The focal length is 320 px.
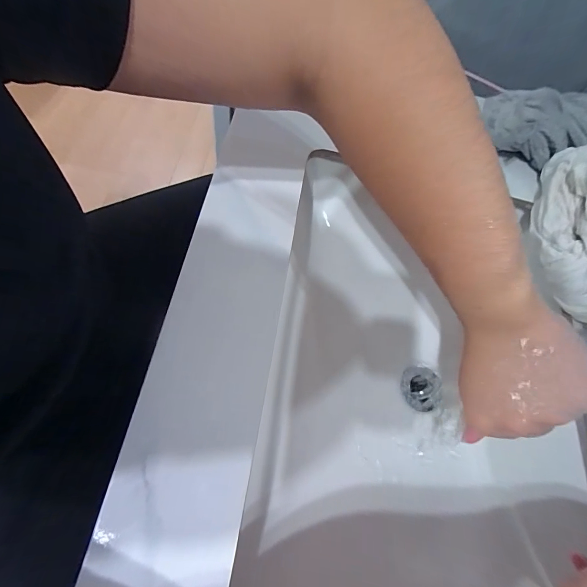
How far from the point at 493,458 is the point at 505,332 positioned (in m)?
0.270

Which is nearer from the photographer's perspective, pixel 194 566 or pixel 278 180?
pixel 194 566

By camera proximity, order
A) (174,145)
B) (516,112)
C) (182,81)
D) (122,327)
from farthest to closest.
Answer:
(174,145) → (122,327) → (516,112) → (182,81)

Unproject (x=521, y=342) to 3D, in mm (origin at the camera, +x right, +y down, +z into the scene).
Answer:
(170, 36, 238)

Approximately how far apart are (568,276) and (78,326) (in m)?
0.573

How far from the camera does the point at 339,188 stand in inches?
15.85

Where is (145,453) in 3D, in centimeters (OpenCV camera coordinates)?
(-10.4, 11.2, 22.4)

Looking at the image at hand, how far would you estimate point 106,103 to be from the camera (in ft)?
3.724

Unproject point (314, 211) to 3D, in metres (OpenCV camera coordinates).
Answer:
(0.027, -0.106, 0.412)

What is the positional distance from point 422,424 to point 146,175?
4.372 feet

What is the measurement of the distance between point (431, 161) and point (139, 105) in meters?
1.293

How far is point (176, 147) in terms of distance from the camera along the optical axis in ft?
4.106

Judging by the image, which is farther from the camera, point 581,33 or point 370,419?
point 581,33

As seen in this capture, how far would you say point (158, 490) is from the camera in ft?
0.704

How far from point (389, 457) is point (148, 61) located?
0.420 meters

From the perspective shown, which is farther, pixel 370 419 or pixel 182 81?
pixel 370 419

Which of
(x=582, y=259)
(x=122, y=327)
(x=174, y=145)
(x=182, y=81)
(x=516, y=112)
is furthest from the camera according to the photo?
(x=174, y=145)

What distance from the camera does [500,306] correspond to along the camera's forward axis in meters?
0.235

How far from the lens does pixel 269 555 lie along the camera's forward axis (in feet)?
0.866

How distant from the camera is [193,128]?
3.957 feet

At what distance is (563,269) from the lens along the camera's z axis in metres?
0.316

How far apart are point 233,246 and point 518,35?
539 millimetres

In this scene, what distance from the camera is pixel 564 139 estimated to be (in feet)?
1.228
